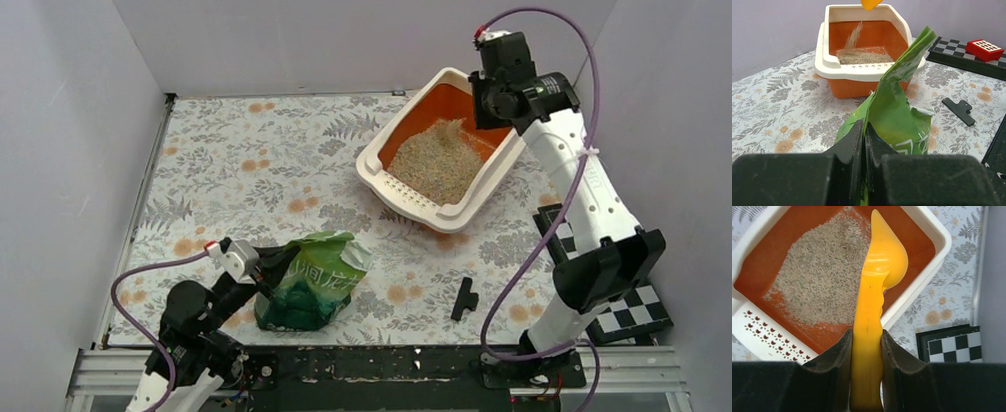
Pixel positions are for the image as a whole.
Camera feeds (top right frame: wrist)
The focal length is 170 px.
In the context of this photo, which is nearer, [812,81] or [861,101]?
[861,101]

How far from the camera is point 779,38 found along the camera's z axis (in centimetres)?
64.1

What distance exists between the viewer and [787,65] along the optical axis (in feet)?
2.10

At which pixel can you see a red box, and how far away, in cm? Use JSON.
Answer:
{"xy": [985, 49], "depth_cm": 55.8}

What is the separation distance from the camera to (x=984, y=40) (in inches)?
25.76

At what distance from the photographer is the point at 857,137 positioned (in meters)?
0.10

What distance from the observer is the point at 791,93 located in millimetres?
517

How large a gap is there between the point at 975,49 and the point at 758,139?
2.386ft

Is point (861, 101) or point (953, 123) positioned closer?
point (953, 123)

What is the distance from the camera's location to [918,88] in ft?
1.72

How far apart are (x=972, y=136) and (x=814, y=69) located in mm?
529

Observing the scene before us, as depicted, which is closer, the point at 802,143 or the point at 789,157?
the point at 789,157

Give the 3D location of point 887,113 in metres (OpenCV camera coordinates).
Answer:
(0.021, 0.009, 0.167)

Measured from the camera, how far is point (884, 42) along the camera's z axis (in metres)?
0.69

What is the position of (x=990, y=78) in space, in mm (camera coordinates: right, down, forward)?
(422, -89, 561)

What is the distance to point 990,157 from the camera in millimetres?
357

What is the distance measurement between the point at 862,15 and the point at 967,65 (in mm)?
425

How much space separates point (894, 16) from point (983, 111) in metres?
0.39
